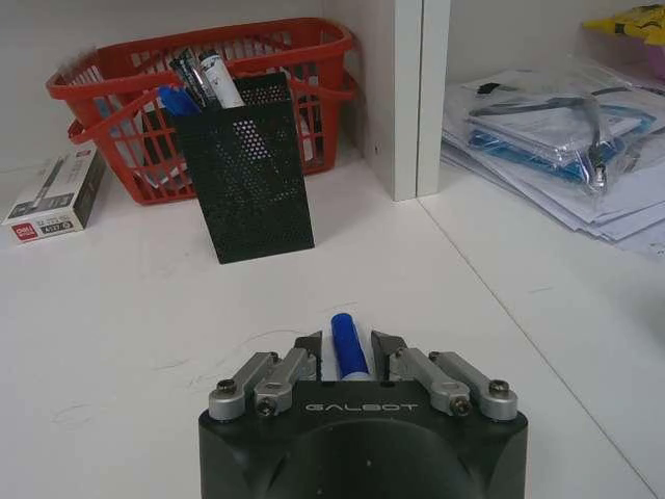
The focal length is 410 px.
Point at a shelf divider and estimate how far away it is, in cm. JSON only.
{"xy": [410, 94], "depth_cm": 29.1}
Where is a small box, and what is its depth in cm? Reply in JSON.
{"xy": [52, 192], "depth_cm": 37.0}
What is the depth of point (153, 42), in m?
0.43
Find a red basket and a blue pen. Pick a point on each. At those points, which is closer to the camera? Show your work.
Red basket: pixel (114, 94), depth ≈ 30.1 cm
Blue pen: pixel (347, 343), depth ≈ 21.2 cm
Comparison: 21.2 < 30.1
Answer: blue pen
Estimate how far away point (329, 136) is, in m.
0.37
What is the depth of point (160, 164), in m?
0.35
